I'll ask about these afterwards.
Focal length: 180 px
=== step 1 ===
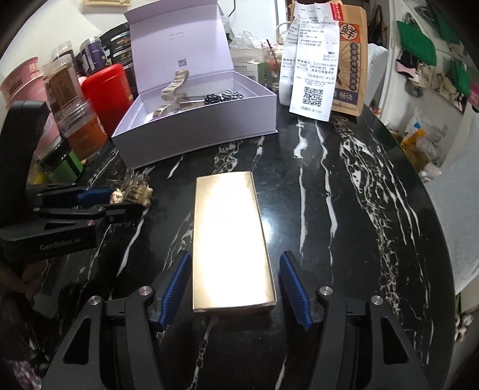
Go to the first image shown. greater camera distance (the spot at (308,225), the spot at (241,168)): the spot at (241,168)
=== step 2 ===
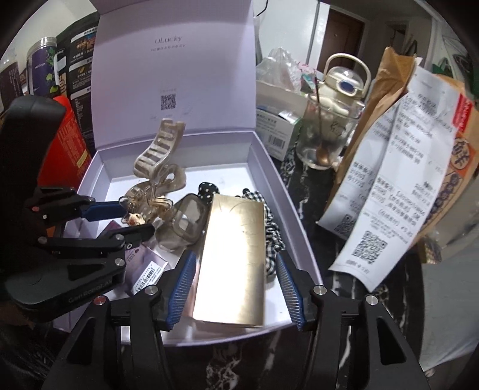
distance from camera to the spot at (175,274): 89 mm
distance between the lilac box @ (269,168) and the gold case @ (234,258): 114 mm
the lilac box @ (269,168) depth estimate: 197 mm
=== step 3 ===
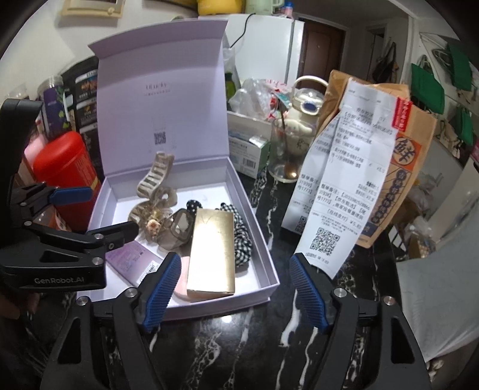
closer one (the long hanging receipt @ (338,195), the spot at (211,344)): the spot at (211,344)
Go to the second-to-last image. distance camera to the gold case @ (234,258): 121 mm
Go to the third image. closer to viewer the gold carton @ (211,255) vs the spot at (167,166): the gold carton @ (211,255)
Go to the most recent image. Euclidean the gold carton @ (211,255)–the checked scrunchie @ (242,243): 53 mm
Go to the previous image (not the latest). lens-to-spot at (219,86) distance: 194 mm
